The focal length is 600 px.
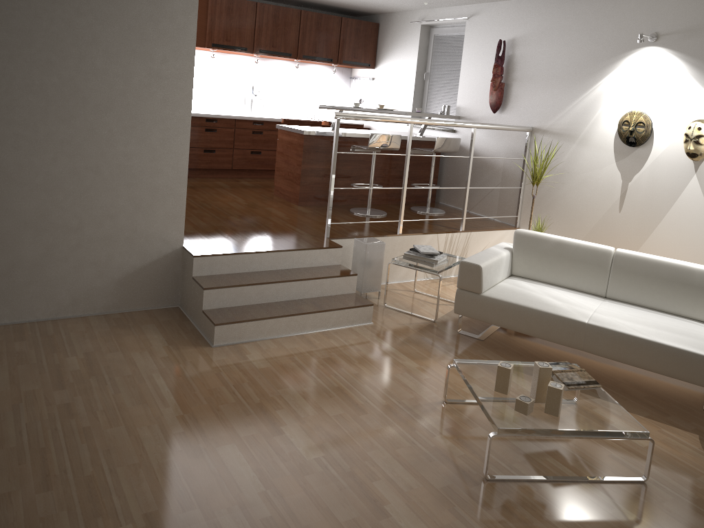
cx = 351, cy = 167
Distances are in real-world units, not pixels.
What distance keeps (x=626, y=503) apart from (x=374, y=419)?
3.94 ft

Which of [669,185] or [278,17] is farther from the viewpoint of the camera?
[278,17]

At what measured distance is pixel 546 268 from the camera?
450cm

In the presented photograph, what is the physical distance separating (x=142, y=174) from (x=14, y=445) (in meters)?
1.91

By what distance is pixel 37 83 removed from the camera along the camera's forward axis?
3718 mm

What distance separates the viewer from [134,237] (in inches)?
164

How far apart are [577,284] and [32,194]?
148 inches

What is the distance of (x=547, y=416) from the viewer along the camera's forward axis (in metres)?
2.82

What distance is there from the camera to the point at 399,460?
9.14 ft

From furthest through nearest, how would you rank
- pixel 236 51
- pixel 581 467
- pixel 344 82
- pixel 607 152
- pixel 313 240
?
pixel 344 82, pixel 236 51, pixel 607 152, pixel 313 240, pixel 581 467

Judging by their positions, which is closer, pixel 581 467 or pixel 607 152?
pixel 581 467

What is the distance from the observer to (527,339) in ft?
14.5

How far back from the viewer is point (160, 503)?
236 centimetres

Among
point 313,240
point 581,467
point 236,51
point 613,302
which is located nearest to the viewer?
point 581,467

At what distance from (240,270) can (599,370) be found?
255 centimetres

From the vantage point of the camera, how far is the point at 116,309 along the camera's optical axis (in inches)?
165

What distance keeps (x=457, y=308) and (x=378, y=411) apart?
1.24 metres

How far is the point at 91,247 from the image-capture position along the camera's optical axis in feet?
13.2

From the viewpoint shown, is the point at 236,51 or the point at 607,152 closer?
the point at 607,152

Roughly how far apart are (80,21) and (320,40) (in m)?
4.46

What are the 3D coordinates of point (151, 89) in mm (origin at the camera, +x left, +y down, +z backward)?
(1359, -533, -4083)

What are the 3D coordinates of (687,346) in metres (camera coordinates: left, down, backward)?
(-1.96, 1.04, -3.52)

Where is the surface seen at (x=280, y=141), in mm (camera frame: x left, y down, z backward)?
(787, -292, -6658)
